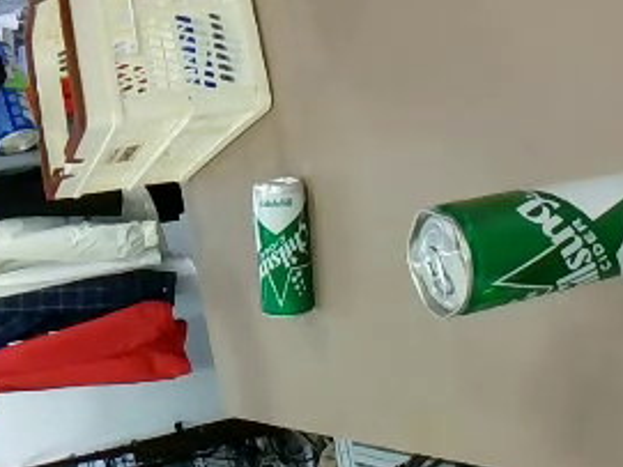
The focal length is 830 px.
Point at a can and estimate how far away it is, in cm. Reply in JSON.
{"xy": [506, 247], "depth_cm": 35.1}
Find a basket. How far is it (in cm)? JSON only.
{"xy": [143, 28], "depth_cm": 80.0}
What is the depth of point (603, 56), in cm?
41.7
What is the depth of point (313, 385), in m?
0.895
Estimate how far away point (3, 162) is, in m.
2.081
